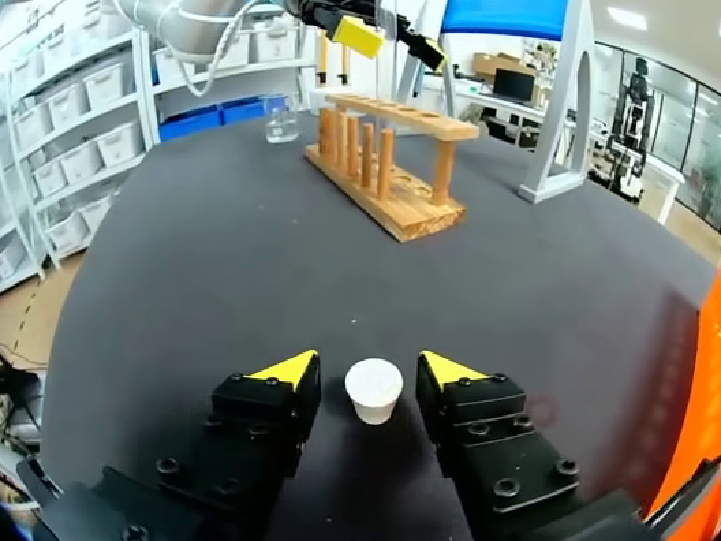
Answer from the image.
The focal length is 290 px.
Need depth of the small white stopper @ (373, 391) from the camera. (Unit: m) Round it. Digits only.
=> 0.10
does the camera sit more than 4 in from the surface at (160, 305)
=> Yes
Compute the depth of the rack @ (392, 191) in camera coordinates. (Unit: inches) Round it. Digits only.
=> 10
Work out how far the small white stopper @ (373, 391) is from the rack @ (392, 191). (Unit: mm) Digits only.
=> 193
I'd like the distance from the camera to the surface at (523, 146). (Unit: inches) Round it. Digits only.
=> 108
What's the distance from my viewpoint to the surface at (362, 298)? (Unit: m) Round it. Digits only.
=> 0.17
